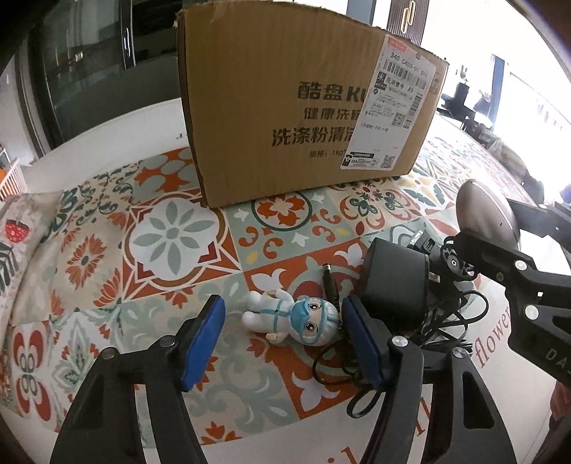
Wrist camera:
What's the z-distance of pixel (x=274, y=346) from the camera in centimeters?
Estimated at 11.6 cm.

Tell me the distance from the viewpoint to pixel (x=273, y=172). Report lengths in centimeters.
The depth is 16.1 cm.

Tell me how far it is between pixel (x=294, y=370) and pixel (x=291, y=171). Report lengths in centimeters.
Looks like 14.0 cm.

